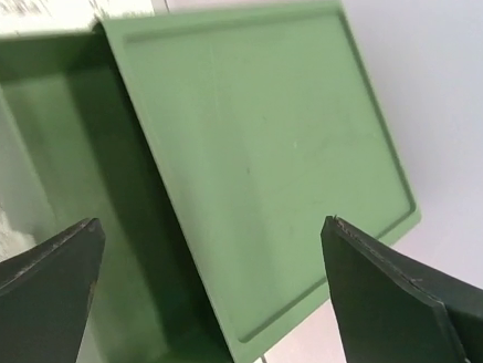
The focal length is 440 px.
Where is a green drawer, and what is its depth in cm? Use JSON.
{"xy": [211, 131], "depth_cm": 23.5}
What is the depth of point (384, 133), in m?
0.33
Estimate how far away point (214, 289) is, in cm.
21.5
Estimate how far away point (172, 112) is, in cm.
22.2
